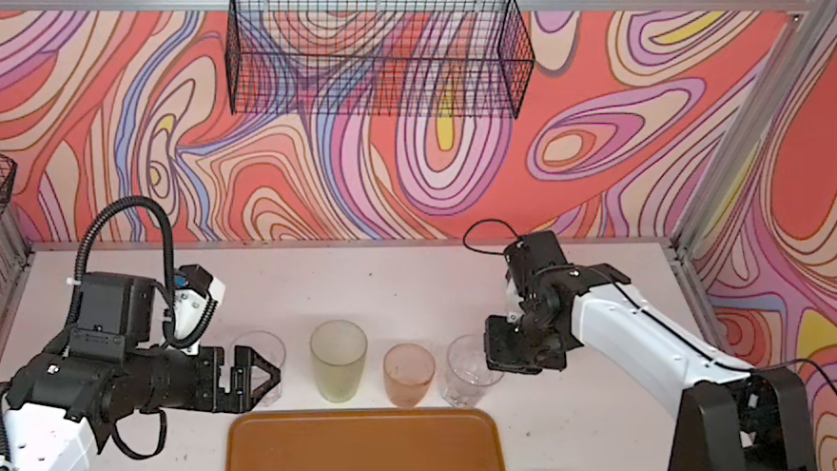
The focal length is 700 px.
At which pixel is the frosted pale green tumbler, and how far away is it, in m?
(340, 345), 0.966 m
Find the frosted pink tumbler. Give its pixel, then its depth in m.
(408, 368), 1.018 m
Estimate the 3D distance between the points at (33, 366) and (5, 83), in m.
0.640
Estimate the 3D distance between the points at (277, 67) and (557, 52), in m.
0.404
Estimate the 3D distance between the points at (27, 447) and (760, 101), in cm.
108.6
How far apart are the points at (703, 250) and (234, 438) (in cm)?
88.6
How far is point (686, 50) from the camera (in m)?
0.998
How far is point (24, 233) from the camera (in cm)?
124.2
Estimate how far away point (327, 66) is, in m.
1.020
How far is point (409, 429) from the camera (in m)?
0.994
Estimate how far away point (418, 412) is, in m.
1.004
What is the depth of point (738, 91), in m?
1.048
